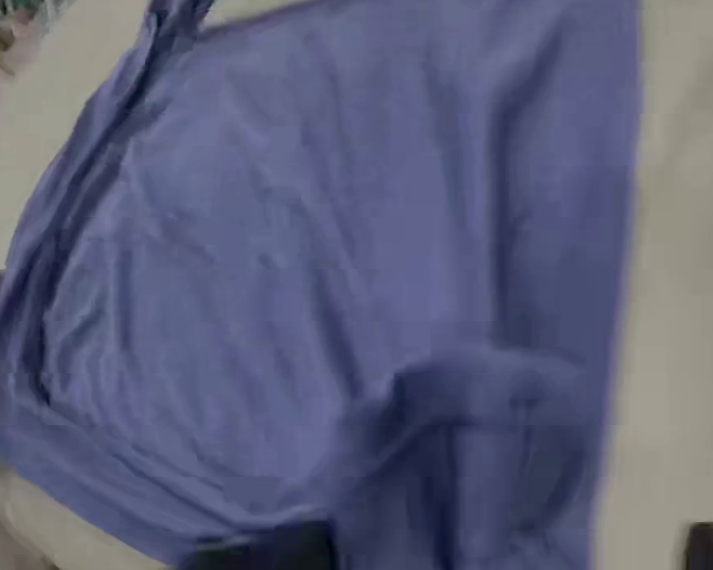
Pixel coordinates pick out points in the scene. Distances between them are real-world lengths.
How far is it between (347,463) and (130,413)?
13.9 cm

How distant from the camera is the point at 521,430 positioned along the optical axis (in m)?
0.147

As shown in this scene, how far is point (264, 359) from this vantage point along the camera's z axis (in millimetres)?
206

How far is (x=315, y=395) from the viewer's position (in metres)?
0.187

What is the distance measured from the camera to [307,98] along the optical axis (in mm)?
261

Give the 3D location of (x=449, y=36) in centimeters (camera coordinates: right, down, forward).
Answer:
(4.3, -13.9, 23.1)

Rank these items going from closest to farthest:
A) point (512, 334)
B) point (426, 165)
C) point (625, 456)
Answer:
point (625, 456)
point (512, 334)
point (426, 165)

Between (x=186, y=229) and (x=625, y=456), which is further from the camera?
(x=186, y=229)

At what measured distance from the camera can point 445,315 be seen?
17.1 centimetres

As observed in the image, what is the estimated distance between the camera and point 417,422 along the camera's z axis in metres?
0.163

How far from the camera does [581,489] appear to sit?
0.432 feet

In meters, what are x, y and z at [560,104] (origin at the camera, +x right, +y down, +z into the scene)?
(0.085, -0.083, 0.182)

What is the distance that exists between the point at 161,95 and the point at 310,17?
14.6 centimetres

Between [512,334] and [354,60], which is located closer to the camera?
[512,334]

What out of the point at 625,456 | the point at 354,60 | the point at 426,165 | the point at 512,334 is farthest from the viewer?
the point at 354,60

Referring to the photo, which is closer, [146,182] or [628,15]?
[628,15]

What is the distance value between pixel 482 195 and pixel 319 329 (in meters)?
0.087

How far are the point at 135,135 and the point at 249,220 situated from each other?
19.6cm

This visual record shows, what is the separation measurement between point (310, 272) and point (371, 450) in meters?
0.083

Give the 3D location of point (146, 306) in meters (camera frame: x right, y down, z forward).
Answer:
(-0.123, 0.010, 0.256)

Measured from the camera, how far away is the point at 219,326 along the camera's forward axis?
22.4 cm

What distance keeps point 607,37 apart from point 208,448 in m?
0.279

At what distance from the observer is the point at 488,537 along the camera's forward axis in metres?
0.139
